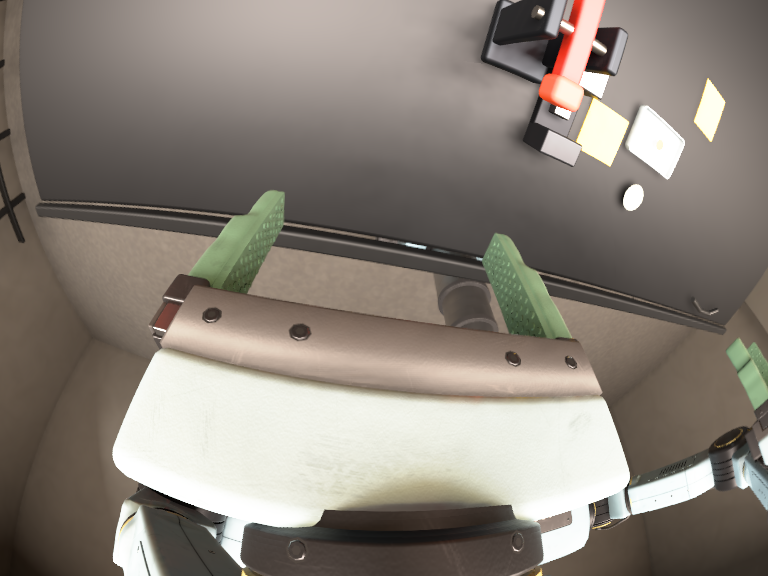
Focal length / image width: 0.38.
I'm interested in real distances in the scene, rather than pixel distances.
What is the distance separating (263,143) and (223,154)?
8.1 cm

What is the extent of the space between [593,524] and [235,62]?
106.8cm

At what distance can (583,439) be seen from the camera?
5.0cm

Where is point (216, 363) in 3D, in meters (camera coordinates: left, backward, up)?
(0.032, -0.049, -0.014)

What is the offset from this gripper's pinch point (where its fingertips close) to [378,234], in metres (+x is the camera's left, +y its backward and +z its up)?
(0.013, -0.387, 0.066)

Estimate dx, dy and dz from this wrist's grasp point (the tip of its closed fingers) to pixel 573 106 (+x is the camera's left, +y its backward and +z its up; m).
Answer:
(-0.183, -0.060, 0.147)

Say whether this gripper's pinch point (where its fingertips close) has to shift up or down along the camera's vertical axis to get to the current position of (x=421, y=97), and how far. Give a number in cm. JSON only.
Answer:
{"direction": "up", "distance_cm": 25.0}

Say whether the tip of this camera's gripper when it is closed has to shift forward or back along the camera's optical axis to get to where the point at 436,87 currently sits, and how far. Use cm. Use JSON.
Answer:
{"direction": "forward", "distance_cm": 21.1}

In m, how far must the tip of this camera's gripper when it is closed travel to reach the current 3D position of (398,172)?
0.344

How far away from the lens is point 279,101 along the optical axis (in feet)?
1.219

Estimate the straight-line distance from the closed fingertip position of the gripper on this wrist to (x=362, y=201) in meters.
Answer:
0.364

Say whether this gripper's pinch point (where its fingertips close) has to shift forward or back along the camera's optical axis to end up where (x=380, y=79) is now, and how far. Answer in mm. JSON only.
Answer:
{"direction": "forward", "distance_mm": 206}

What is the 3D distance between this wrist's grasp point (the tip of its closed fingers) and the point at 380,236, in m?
0.396

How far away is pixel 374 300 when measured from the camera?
5.666 ft

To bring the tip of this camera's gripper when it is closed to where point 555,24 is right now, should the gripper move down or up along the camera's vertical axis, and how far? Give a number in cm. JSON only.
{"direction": "up", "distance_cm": 20.5}

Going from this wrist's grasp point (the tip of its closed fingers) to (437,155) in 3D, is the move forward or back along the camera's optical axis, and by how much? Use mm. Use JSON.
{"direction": "forward", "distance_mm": 285}

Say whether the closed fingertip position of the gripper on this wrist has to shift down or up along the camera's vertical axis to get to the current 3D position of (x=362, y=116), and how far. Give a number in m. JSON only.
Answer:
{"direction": "up", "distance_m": 0.227}

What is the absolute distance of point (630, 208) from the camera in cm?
44.5

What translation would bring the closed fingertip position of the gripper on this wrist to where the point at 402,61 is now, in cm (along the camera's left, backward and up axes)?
(-2.3, -18.6, 29.2)

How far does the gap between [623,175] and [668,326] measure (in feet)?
9.459
